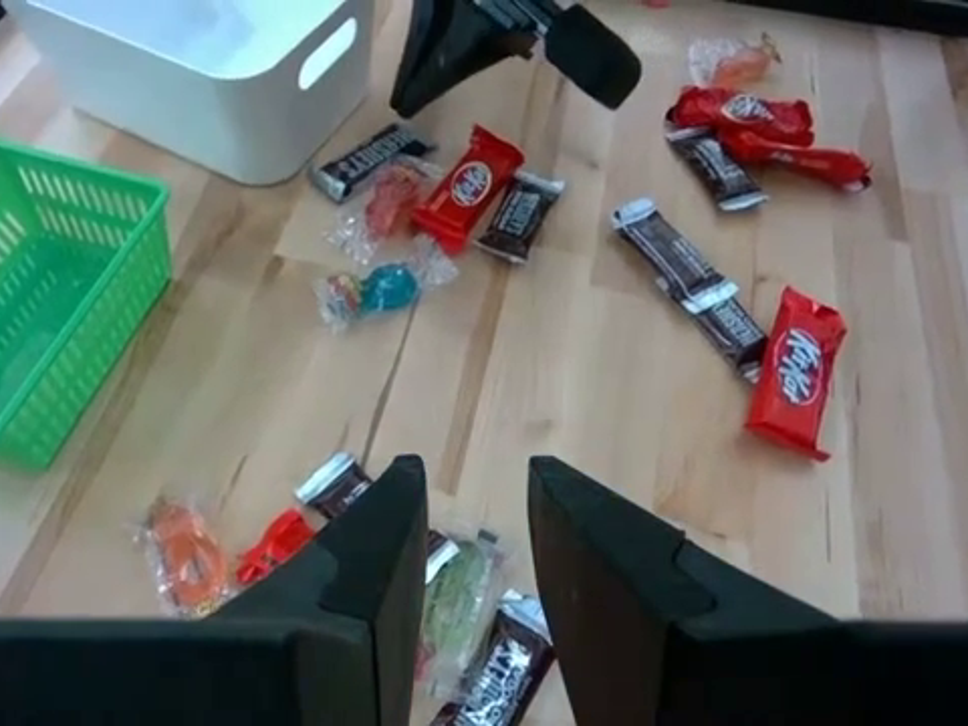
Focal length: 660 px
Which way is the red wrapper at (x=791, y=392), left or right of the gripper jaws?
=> right
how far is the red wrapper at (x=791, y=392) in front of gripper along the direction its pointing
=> 19.4 cm
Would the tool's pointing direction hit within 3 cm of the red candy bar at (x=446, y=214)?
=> yes
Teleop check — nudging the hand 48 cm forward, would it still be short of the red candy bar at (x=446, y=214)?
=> no
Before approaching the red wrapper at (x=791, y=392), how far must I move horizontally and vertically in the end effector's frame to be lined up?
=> right by 16.8 cm, then down by 6.2 cm
